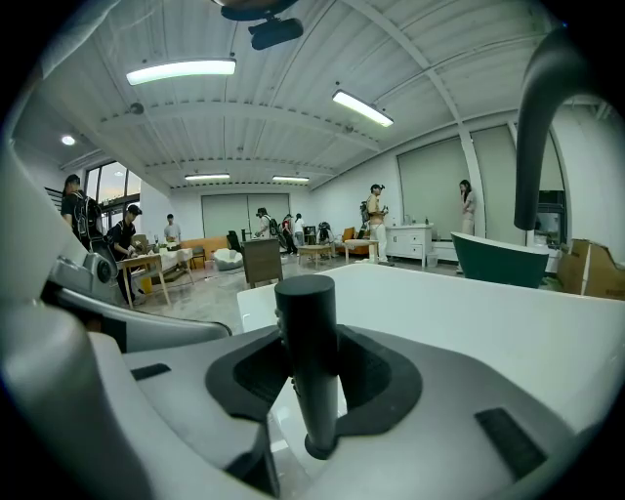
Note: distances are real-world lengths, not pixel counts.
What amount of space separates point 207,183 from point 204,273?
301.6 cm

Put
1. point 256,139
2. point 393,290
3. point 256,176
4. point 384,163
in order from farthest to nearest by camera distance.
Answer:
point 256,176 > point 384,163 > point 256,139 > point 393,290

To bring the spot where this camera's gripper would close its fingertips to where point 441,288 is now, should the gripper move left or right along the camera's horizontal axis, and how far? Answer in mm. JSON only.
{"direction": "right", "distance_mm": 524}

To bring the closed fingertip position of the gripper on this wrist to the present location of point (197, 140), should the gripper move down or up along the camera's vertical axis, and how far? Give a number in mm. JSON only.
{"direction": "up", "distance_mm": 2281}

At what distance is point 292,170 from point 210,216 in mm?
3050

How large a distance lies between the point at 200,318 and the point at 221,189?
4.433 metres

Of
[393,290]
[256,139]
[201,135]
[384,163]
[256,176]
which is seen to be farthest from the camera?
[256,176]

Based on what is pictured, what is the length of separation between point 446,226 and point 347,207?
9.854ft

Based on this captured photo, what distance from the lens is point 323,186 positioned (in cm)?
554.2

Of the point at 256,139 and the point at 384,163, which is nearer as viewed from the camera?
the point at 256,139

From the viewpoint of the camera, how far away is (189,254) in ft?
7.742

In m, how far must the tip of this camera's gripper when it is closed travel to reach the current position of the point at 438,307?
0.557

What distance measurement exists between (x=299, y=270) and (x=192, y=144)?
3572 mm

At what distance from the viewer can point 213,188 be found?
417.7cm

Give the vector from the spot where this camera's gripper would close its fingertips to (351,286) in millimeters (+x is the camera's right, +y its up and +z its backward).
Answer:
(194, -131, -623)

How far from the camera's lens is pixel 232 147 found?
272.1 centimetres

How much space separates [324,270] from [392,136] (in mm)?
3458

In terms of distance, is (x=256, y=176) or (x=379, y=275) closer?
(x=379, y=275)

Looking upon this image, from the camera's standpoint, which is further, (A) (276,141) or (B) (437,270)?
(A) (276,141)

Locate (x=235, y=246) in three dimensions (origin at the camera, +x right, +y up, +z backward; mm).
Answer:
(-2750, 140, -4813)

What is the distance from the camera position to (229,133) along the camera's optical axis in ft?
7.259

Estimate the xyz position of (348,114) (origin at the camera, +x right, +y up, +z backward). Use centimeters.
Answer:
(61.1, 246.7, -208.5)

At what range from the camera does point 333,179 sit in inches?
199.24

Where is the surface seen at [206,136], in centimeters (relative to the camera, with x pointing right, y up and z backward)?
(-211.4, 224.5, -207.4)

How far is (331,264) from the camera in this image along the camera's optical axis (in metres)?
3.473

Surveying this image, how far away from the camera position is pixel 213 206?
4.235m

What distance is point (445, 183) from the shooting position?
2.266 m
